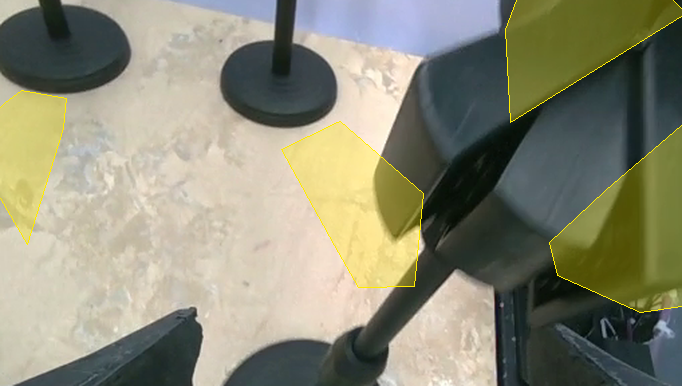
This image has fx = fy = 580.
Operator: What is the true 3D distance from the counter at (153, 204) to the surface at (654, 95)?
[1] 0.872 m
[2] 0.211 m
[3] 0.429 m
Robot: [3] 0.429 m
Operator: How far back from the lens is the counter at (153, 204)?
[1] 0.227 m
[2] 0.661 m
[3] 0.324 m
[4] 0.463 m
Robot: [4] 0.463 m
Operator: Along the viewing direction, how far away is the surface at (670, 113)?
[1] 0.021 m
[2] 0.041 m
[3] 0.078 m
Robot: [3] 0.078 m
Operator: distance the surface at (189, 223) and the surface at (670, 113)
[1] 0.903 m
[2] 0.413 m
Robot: [2] 0.413 m
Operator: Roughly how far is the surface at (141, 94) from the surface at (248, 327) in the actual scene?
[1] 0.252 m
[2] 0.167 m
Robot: [1] 0.252 m
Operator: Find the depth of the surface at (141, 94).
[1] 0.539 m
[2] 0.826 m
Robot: [1] 0.539 m
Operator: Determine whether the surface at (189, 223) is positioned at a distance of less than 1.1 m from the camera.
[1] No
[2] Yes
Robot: [2] Yes
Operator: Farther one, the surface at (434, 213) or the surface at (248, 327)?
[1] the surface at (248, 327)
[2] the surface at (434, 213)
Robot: [1] the surface at (248, 327)
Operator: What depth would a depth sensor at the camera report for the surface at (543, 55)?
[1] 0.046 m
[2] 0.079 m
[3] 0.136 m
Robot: [2] 0.079 m
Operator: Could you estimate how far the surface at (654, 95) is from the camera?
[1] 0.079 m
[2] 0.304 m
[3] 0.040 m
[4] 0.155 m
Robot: [1] 0.079 m
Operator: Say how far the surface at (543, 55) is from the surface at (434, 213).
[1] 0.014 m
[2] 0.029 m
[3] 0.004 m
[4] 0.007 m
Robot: [2] 0.029 m
